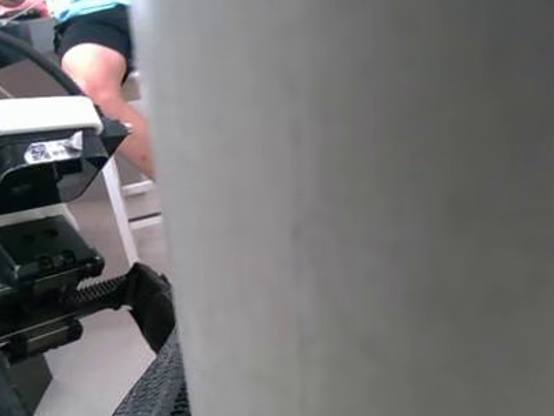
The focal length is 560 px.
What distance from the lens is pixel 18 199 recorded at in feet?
0.685

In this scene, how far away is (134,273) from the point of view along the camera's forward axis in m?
0.269

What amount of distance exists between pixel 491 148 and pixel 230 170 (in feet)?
0.068

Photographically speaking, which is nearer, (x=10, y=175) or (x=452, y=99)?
(x=452, y=99)

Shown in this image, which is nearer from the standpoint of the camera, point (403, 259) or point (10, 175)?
point (403, 259)

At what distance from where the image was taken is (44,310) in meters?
0.236

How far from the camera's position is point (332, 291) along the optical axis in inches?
1.83

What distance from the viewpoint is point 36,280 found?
21.7cm

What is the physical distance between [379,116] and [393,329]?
18mm

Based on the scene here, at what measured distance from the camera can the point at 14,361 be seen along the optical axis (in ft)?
0.740

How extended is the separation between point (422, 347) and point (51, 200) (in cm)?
20.1

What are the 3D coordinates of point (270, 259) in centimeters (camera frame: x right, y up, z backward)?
(0.0, -0.4, -4.8)

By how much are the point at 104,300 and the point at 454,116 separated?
0.241 meters

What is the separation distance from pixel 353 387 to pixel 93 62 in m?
1.056

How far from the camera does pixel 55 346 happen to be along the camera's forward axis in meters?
0.240

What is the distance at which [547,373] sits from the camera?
4.6cm

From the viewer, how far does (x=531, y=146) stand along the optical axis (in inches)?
1.53

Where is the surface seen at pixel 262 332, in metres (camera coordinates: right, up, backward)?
(-0.001, -0.011, -0.051)

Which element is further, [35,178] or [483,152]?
[35,178]

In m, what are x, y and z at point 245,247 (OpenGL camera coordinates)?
(-0.003, -0.003, -0.049)
